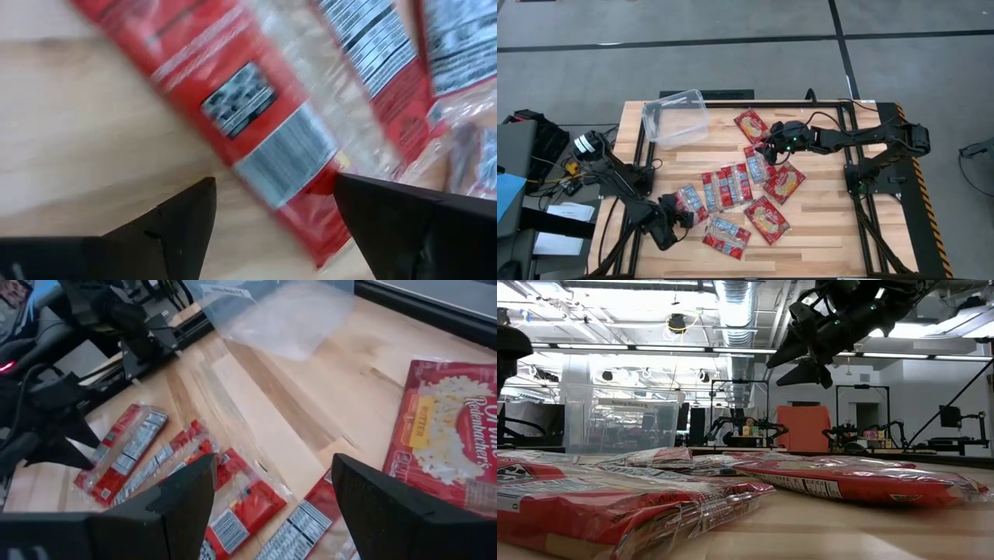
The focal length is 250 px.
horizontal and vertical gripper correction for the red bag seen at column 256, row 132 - 1 cm left / 3 cm up
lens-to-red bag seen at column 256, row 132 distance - 9 cm
